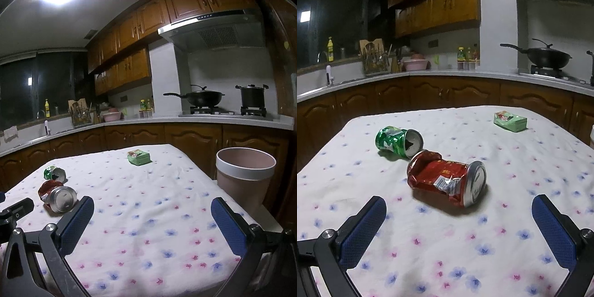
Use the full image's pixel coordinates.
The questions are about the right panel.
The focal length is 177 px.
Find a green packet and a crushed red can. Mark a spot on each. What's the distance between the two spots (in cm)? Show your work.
Green packet: pixel (510, 121), depth ~ 45.1 cm
Crushed red can: pixel (447, 183), depth ~ 19.5 cm
Offset across the image ~ 18.3 cm
Depth offset = 45.1 - 19.5 = 25.6 cm
Total distance = sqrt(offset across the image**2 + depth offset**2) = sqrt(18.3**2 + 25.6**2) = 31.5 cm
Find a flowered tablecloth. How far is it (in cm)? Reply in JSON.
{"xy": [466, 267], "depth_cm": 13.7}
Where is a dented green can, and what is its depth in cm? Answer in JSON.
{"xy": [398, 141], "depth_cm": 29.7}
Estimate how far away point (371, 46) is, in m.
1.444
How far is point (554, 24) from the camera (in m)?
1.054
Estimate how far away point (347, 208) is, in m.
0.193
